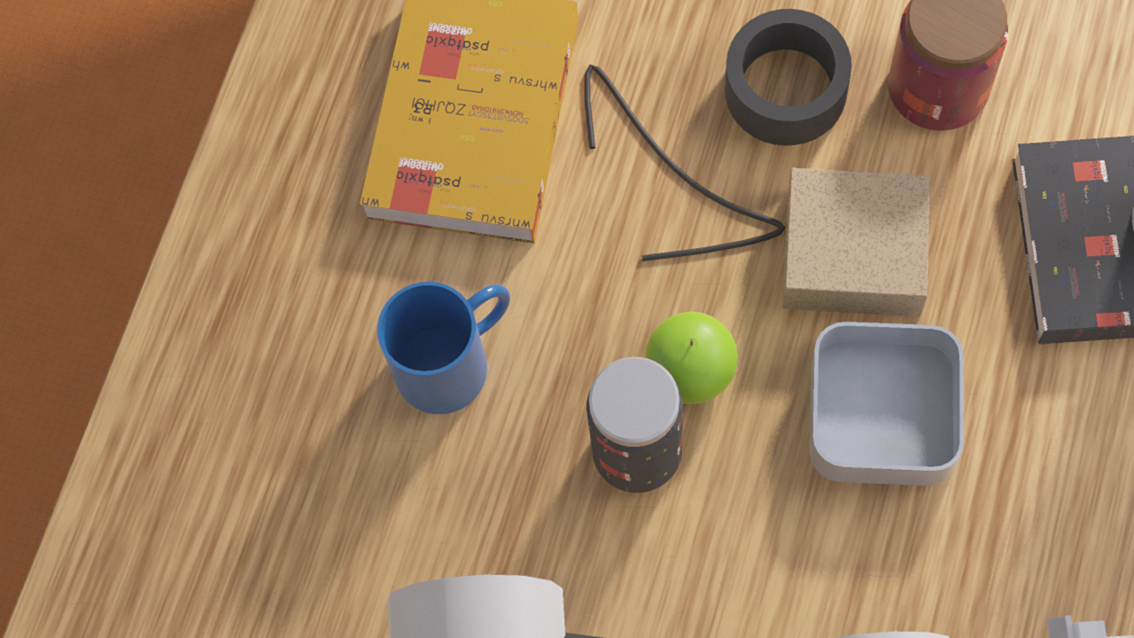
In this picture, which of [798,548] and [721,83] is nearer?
[798,548]

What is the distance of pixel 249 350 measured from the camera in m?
1.668

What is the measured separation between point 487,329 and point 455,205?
0.109 m

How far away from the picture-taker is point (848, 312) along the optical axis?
1652 mm

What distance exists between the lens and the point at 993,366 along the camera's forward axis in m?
1.632

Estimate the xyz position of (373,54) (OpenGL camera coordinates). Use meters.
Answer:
(-0.166, 0.226, -1.753)

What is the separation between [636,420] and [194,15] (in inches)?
59.28

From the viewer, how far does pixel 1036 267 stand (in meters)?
1.626

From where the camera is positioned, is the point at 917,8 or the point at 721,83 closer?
the point at 917,8

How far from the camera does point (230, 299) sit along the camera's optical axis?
1684mm

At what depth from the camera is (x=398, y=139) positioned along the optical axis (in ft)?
5.544

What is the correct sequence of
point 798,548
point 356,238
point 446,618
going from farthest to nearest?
point 356,238
point 798,548
point 446,618

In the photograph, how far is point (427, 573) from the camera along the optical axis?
159.8 cm

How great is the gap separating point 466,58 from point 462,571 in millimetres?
429

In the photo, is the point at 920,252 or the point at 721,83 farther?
the point at 721,83

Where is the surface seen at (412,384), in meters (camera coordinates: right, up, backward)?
(-0.119, -0.050, -1.575)

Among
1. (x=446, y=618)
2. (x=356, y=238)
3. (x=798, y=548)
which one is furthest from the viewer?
(x=356, y=238)

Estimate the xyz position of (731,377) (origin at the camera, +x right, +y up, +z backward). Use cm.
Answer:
(12.8, -4.5, -159.9)

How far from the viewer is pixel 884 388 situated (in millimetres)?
1627

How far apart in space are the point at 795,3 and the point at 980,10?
0.198m

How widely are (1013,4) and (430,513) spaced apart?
2.150ft

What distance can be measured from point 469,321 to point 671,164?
0.231m

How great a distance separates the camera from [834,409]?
1.623m
